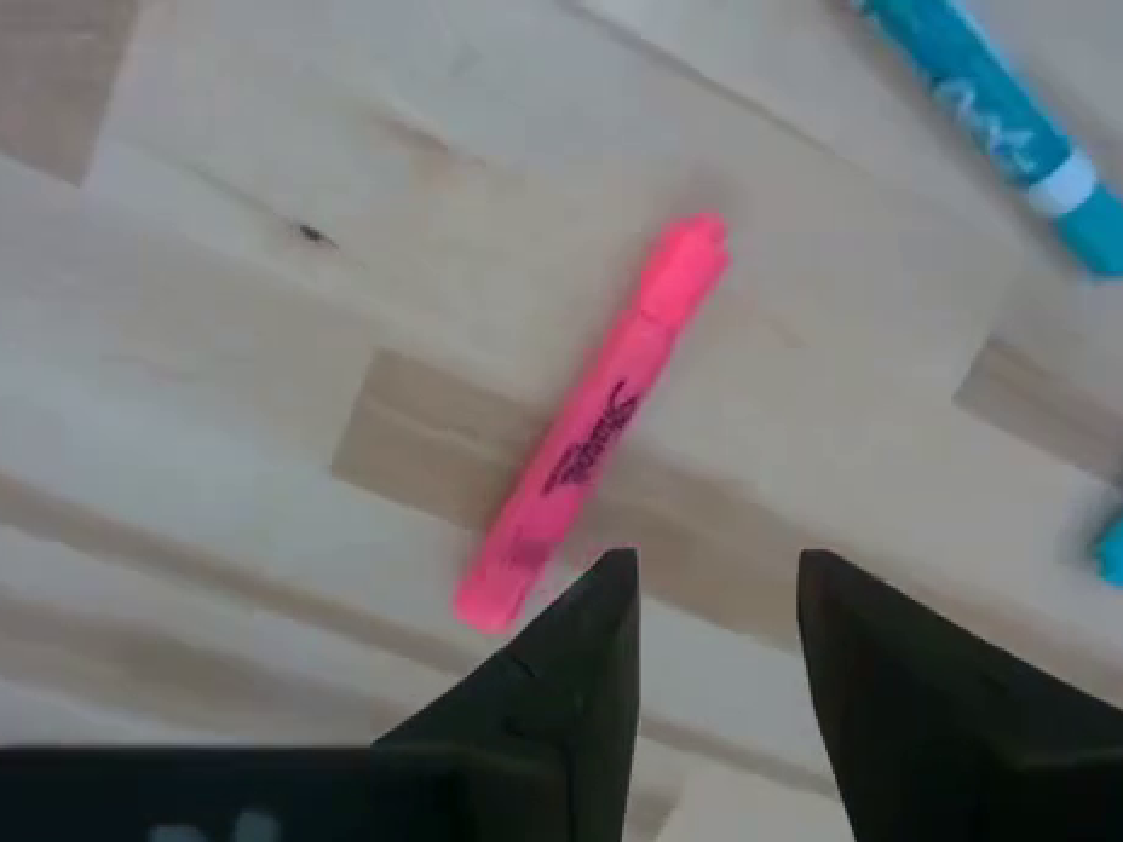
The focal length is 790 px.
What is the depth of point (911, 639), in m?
0.076
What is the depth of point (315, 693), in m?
0.222
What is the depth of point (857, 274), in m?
0.211
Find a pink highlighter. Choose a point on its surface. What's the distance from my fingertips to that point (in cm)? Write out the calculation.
Where the fingertips would meet: at (720, 574), depth: about 10.9 cm
Pink highlighter: at (686, 264), depth: about 19.2 cm
Forward = object depth - fingertip depth = 19.2 - 10.9 = 8.3 cm
Right of the fingertips: about 0.0 cm
Down from the fingertips: about -6.1 cm
Straight-line distance = sqrt(forward^2 + right^2 + down^2) = sqrt(8.3^2 + 0.0^2 + (-6.1)^2) = 10.3 cm
